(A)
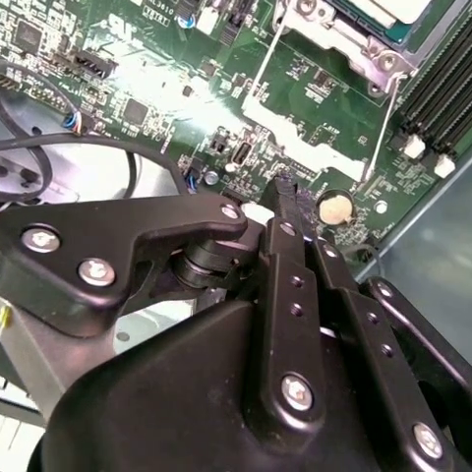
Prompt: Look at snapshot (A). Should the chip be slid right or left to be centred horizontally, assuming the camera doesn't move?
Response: right

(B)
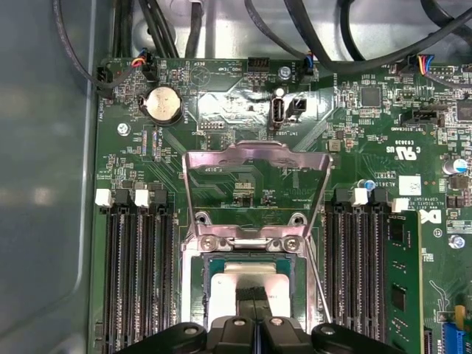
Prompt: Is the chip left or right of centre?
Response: right

